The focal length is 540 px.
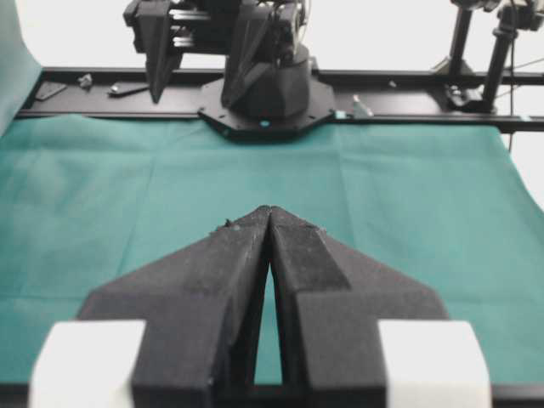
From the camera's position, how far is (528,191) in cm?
61.8

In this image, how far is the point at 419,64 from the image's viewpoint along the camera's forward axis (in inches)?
34.09

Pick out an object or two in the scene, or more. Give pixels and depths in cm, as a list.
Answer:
- black rail (425, 81): 83.6 cm

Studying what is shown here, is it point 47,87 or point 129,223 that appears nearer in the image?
point 129,223

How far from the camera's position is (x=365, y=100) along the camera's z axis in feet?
2.596

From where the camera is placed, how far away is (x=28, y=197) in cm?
58.5

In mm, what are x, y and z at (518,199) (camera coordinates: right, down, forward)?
(287, -1, 605)

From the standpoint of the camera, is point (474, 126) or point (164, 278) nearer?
point (164, 278)

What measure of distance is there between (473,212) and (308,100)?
263 millimetres

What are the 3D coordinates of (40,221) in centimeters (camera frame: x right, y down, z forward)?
(-22.8, 2.2, 55.6)

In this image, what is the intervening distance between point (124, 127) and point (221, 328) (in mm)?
674

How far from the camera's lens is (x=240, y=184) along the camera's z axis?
617mm

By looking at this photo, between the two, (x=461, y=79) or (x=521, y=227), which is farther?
(x=461, y=79)

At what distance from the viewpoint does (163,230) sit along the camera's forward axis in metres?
0.550

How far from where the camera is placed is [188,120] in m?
0.724

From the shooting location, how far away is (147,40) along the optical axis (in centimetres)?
41.8

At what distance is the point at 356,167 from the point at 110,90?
0.377m

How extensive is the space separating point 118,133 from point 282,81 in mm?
217
